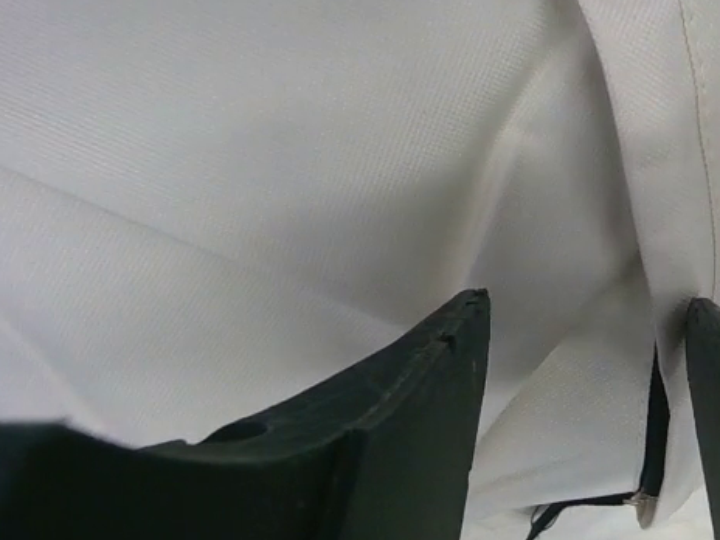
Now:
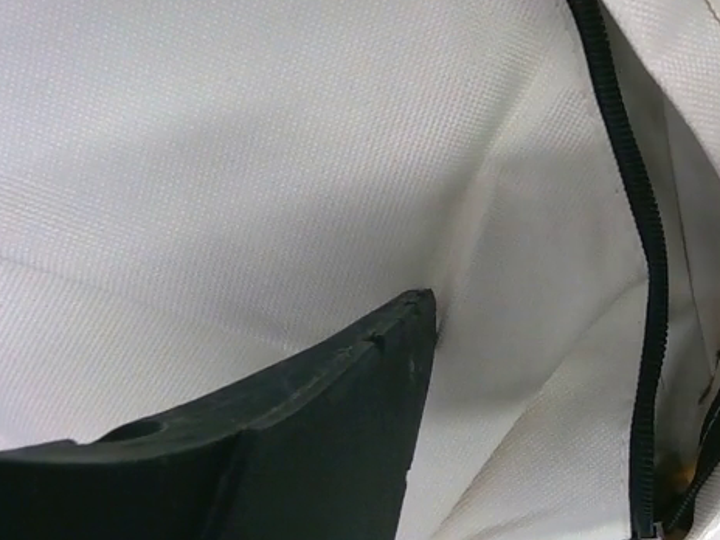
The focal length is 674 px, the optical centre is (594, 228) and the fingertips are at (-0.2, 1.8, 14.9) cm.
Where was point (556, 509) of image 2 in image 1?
[571, 461]
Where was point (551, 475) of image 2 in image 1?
[568, 430]
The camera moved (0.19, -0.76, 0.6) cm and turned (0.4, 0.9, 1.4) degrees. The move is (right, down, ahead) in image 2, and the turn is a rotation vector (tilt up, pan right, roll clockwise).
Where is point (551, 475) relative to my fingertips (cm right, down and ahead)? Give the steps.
Same point in image 1: (568, 430)
Lens distortion: small
With the camera's turn undone = (568, 430) rotated by (-0.4, -0.9, -1.4) degrees = (562, 436)
Disparity in y = 436 - 475 = -39 px
Pixels from centre = 436 - 228 = 208 px
Depth = (focal length * move down - pixels from centre * move ahead) / disparity = (674 * (-0.76) - 208 * 0.6) / (-39) = (-512.24 - 124.8) / (-39) = -637.04 / (-39) = 16.3 cm
Right of the camera = (x - centre x) * depth / focal length = (551 - 594) * 16.3 / 674 = -1.0 cm
Down from the camera = (y - centre y) * depth / focal length = (475 - 228) * 16.3 / 674 = 6.0 cm
From the fingertips = (right, down, depth) - fingertips = (-1.0, 6.0, 16.3) - (-0.2, 1.8, 14.9) = (-0.8, 4.2, 1.4) cm
Between the fingers? no
